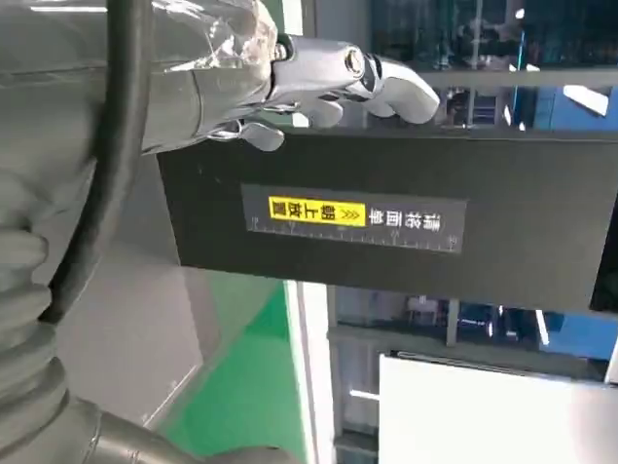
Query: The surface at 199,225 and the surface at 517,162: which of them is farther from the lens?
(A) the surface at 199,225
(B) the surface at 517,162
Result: A
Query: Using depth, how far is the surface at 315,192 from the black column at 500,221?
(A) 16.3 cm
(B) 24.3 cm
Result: A
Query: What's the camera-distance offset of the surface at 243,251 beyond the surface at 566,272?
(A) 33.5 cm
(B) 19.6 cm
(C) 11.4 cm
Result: C
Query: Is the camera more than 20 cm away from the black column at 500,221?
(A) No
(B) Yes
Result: B
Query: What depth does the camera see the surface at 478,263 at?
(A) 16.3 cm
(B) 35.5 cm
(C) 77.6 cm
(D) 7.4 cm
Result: B
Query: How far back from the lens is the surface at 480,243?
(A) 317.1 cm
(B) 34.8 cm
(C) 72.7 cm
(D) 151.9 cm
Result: B
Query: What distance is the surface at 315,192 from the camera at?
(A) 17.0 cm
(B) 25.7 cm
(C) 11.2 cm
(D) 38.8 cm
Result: D
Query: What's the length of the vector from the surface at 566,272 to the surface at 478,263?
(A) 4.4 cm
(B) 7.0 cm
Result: B
